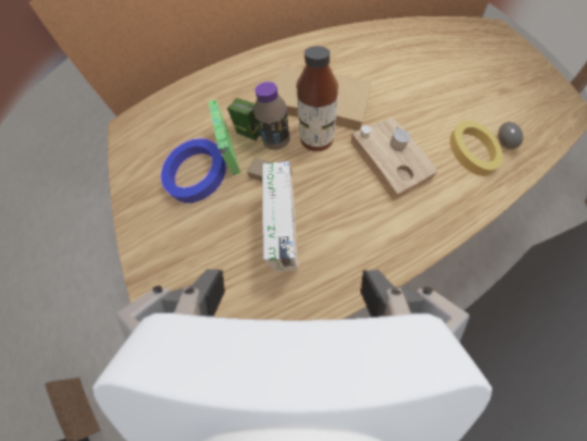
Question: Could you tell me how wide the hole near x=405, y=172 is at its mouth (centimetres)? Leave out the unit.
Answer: 3

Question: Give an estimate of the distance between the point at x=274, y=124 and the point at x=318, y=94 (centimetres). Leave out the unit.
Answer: 9

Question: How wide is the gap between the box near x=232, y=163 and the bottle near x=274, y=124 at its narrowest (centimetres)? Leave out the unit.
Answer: 5

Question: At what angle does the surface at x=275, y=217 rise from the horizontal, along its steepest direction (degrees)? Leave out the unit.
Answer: 0

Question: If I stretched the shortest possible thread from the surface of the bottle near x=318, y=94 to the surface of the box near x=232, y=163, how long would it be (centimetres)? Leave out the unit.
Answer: 11

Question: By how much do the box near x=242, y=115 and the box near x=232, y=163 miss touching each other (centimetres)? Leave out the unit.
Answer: 1

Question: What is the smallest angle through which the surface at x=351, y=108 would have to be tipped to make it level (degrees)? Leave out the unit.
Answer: 0

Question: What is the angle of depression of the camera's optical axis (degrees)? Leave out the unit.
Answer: 69

